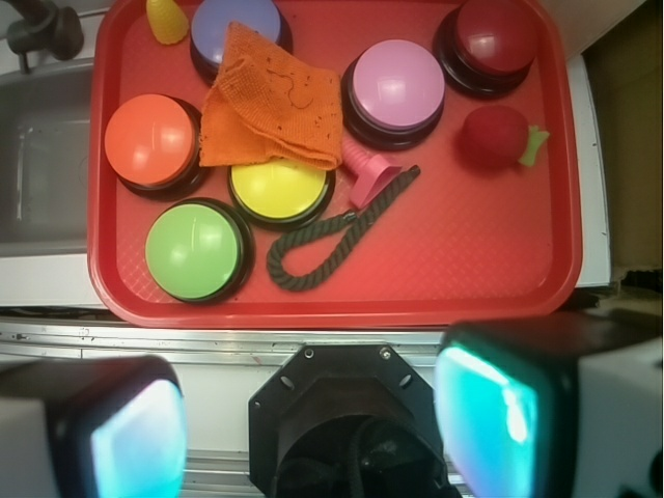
Check whether the width of the pink button @ 396,83 is under 13 cm. Answer yes or no.
Answer: yes
How far off is the orange button @ 150,140 from whoever took this picture? No need to be exact. Use a full sentence.
Answer: The orange button @ 150,140 appears at a camera distance of 25 cm.
Report the depth value at the yellow button @ 280,189. No need to be exact. Use a full sentence.
Answer: The yellow button @ 280,189 has a depth from the camera of 25 cm.
I'd like to know the distance between the pink button @ 396,83 and the yellow button @ 280,189. No need to be exact. Reply in plain English.
Answer: Straight-line distance, the pink button @ 396,83 to the yellow button @ 280,189: 12 cm.
closest to cam between the red tray and the pink toy? Use a full sentence.
Answer: The nearer to the camera, of the red tray and the pink toy, is the pink toy.
Please give distance of the orange button @ 150,140 from the orange cloth @ 272,104. No need to be exact. Use a full sentence.
Answer: The segment joining the orange button @ 150,140 and the orange cloth has a length of 10 cm.
